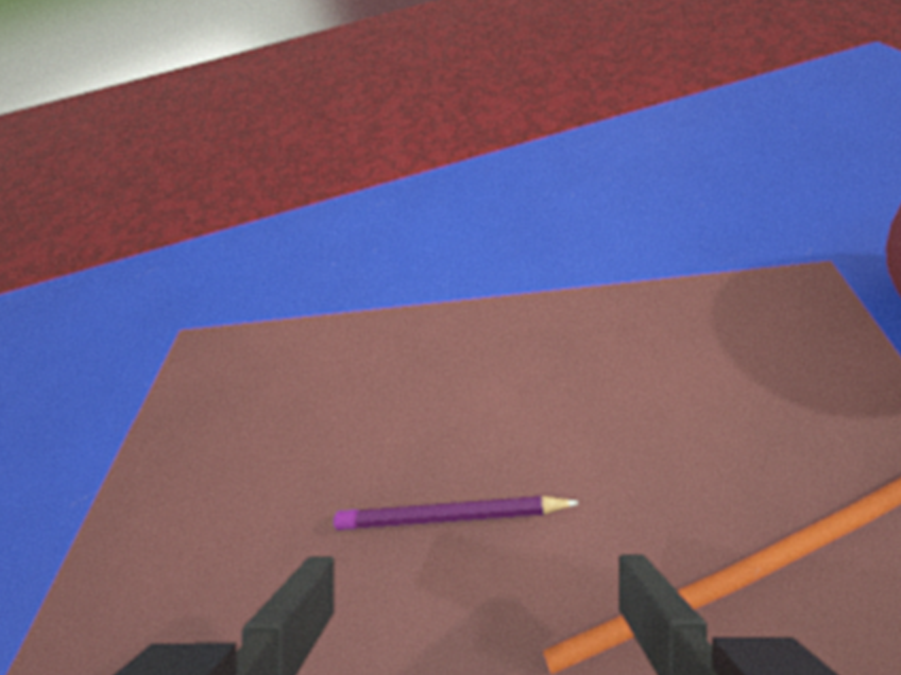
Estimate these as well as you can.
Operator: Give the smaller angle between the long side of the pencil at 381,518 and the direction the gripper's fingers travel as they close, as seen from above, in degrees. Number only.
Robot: 2
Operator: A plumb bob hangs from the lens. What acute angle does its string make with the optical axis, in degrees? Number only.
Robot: 40
